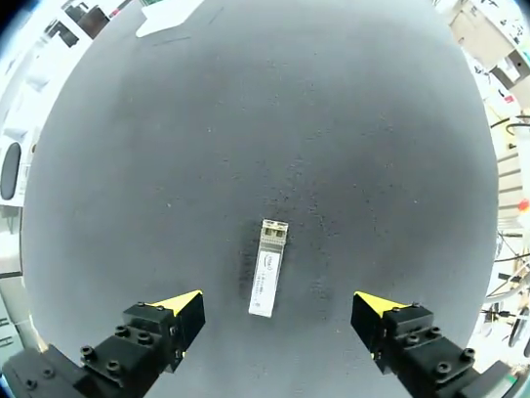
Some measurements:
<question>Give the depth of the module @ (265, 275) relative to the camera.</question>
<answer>About 4.3in from the camera.</answer>
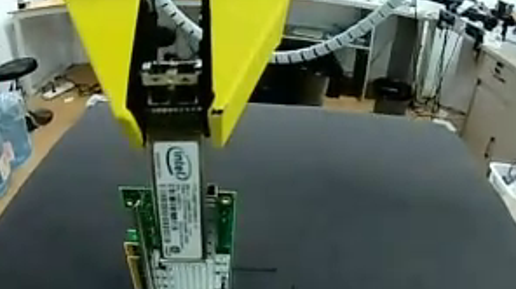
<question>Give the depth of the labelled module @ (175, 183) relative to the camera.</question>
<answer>About 4.4in from the camera.</answer>
